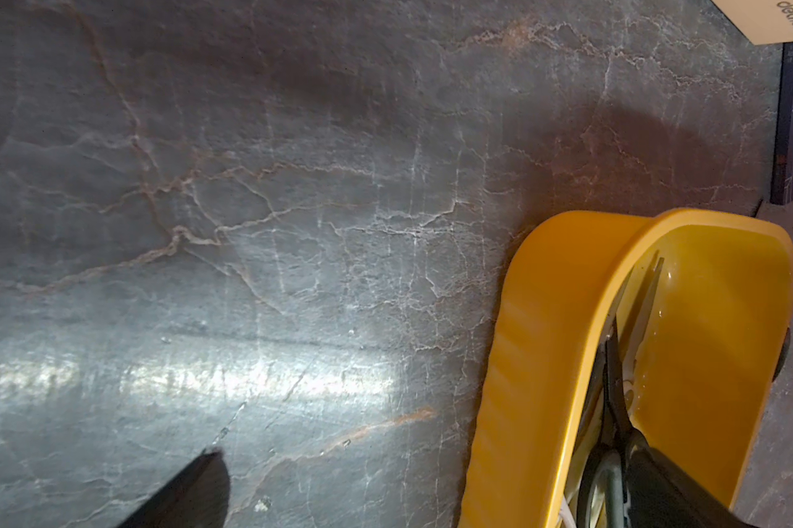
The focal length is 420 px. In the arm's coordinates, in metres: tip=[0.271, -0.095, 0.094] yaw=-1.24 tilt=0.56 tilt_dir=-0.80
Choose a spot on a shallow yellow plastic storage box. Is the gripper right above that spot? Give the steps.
Shallow yellow plastic storage box: at (709, 350)
Where the gripper would land: (324, 324)
Offset right in the image: about 0.222 m
Offset up in the image: about -0.052 m
Image right, in the arm's axes = (cos(yaw), sin(yaw)) = (cos(-1.24), sin(-1.24)) = (0.325, -0.946)
Image up, in the arm's axes = (-sin(yaw), cos(yaw)) = (0.946, 0.325)
Move = offset right * image right + offset up * image up = 0.222 * (0.325, -0.946) + (-0.052) * (0.946, 0.325) = (0.023, -0.227) m
New position = tip + move = (0.271, -0.095) + (0.023, -0.227) = (0.294, -0.322) m
Distance to move = sqrt(0.023^2 + (-0.227)^2) = 0.228 m
Lined up (within 0.02 m)? 0.228 >= 0.02, so no
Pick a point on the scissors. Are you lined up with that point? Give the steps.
Scissors: at (602, 509)
Where the gripper would land: (324, 324)
Offset right in the image: about 0.146 m
Offset up in the image: about -0.132 m
Image right, in the arm's axes = (cos(yaw), sin(yaw)) = (cos(-1.24), sin(-1.24)) = (0.325, -0.946)
Image up, in the arm's axes = (-sin(yaw), cos(yaw)) = (0.946, 0.325)
Move = offset right * image right + offset up * image up = 0.146 * (0.325, -0.946) + (-0.132) * (0.946, 0.325) = (-0.077, -0.181) m
New position = tip + move = (0.271, -0.095) + (-0.077, -0.181) = (0.194, -0.276) m
Distance to move = sqrt((-0.077)^2 + (-0.181)^2) = 0.197 m
Lined up (within 0.02 m)? 0.197 >= 0.02, so no
